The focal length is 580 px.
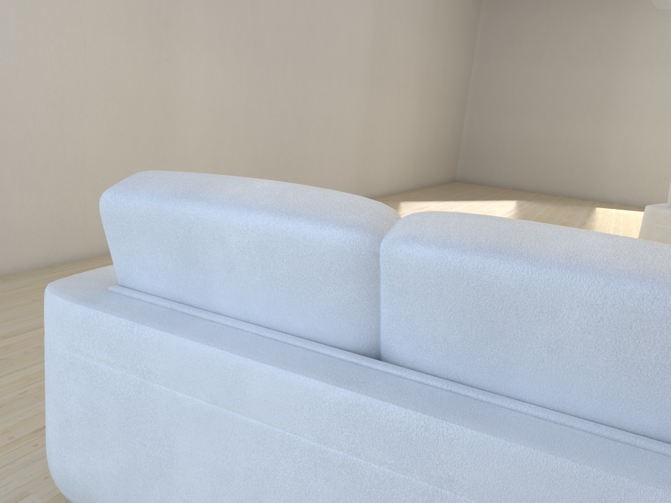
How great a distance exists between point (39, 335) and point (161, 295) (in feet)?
4.66

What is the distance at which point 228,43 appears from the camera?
4.36 meters

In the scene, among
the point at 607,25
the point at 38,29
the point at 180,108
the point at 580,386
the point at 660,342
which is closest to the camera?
the point at 660,342

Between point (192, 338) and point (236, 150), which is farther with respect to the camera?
point (236, 150)

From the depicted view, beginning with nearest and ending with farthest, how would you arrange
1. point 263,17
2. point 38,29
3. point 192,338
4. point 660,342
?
point 660,342 → point 192,338 → point 38,29 → point 263,17

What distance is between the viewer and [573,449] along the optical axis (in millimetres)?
821

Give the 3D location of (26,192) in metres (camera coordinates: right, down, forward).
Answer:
(-1.65, -0.32, 3.10)

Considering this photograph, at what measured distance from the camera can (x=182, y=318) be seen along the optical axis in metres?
1.16

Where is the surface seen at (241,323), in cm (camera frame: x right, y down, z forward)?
(-19, 14, 116)

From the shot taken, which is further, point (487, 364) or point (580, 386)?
point (487, 364)

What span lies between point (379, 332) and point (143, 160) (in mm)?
3153

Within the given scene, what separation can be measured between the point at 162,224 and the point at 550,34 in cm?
1055

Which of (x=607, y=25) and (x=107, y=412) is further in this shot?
(x=607, y=25)

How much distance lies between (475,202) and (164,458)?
299 inches

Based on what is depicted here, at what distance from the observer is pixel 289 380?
0.98 m

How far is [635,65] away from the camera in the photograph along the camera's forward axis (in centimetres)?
964

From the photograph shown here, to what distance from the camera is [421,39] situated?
8.05 meters

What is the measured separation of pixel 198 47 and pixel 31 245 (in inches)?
70.9

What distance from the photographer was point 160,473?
1.16 m

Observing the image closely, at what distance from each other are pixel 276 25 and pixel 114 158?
205 cm

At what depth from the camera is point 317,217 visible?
101 cm

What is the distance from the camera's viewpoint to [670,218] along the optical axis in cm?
417

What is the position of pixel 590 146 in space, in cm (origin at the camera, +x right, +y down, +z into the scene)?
(445, -184, 1014)
